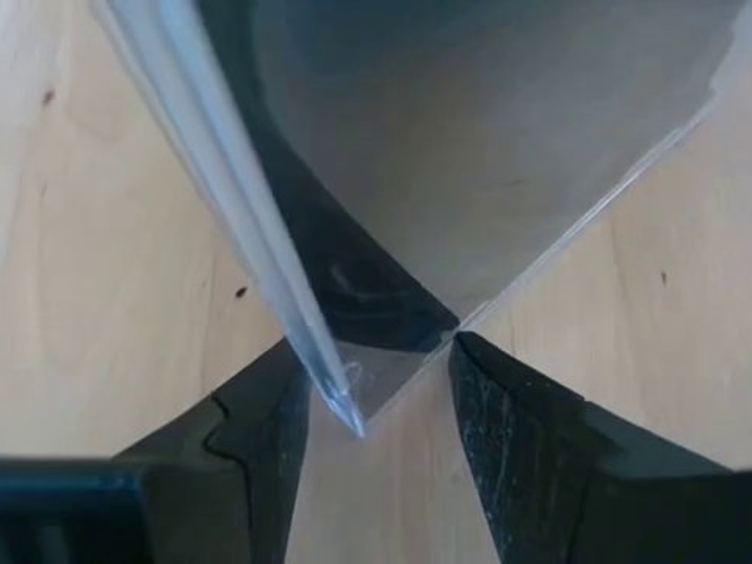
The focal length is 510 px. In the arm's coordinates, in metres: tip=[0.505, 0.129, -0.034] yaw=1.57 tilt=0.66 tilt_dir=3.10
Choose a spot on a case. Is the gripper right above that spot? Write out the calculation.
Case: pixel (359, 384)
Where the gripper would land: (380, 369)
Gap right in the image ~ -0.004 m
Gap up in the image ~ -0.004 m
Image right, in the arm's axes = (cos(yaw), sin(yaw)) = (cos(1.57), sin(1.57)) = (0.001, 1.000)
Image up, in the arm's axes = (-sin(yaw), cos(yaw)) = (-1.000, 0.001)
Move = gap right * image right + gap up * image up = -0.004 * (0.001, 1.000) + (-0.004) * (-1.000, 0.001) = (0.004, -0.004) m
Target = tip + move = (0.505, 0.129) + (0.004, -0.004) = (0.509, 0.125) m
Length of the move = sqrt(0.004**2 + (-0.004)**2) = 0.006 m
Lined up (within 0.02 m)? 0.006 < 0.02, so yes
